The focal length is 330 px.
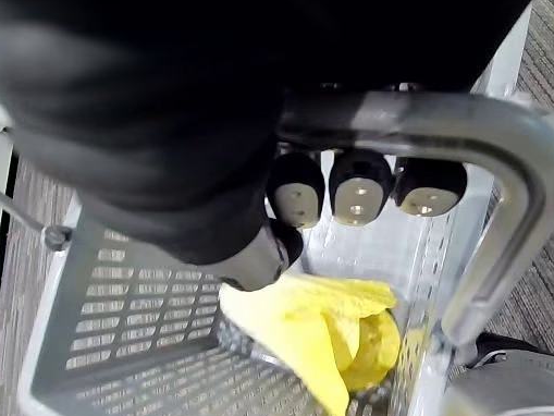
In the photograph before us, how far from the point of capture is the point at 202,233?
66 mm

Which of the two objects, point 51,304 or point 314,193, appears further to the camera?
point 51,304

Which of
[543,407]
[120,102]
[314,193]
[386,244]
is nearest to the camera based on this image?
[120,102]

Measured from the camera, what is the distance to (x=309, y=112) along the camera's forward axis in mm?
65

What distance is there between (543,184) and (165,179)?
0.068 meters

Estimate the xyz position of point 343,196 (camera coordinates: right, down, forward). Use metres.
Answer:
(0.018, -0.003, 0.089)

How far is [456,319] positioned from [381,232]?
0.269m

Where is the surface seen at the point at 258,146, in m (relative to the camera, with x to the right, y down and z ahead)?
(-0.003, -0.011, 0.060)

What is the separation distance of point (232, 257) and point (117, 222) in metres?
0.027

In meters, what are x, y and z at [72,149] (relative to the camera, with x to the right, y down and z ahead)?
(-0.030, -0.009, 0.052)

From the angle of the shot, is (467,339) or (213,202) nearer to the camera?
(213,202)

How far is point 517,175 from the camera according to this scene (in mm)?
61

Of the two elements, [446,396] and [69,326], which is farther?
[69,326]

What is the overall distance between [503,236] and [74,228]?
270 mm

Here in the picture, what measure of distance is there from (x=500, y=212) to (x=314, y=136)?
0.154 feet

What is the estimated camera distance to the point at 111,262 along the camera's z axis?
27.3 centimetres

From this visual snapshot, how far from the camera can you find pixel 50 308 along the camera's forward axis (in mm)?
240

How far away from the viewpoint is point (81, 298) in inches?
10.05

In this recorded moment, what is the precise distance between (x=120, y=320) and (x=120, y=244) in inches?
2.58

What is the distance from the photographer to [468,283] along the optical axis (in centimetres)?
10.2

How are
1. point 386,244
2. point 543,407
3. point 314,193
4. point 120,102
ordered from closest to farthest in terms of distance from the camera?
point 120,102, point 314,193, point 543,407, point 386,244

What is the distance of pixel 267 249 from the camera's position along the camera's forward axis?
0.294 feet

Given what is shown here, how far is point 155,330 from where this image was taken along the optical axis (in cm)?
30.7
